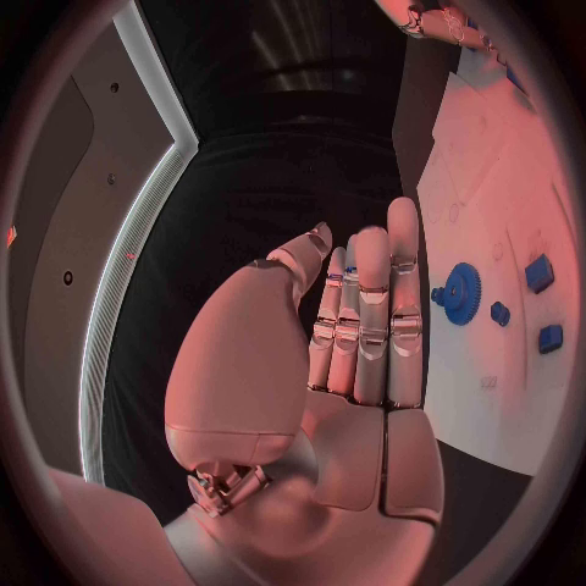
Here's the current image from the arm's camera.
<question>How far back from the spot at pixel [359, 203] is the spot at pixel [202, 122] along the optical axis? A rough figure will do. Write numbers in words.</question>
<answer>Four hundred one millimetres.</answer>
<question>How far back from the spot at pixel [250, 221] is the spot at pixel [267, 145] along the optical axis? A rough figure will do. Write numbers in words.</question>
<answer>One hundred seventy-one millimetres.</answer>
<question>Which is the far one, the spot at pixel [184, 165] or the spot at pixel [270, 147]?</question>
<answer>The spot at pixel [184, 165].</answer>
<question>From this vantage point, how far off is the spot at pixel [271, 121]? A rough figure will do. Write numbers in words.</question>
<answer>One thousand seventy-four millimetres.</answer>
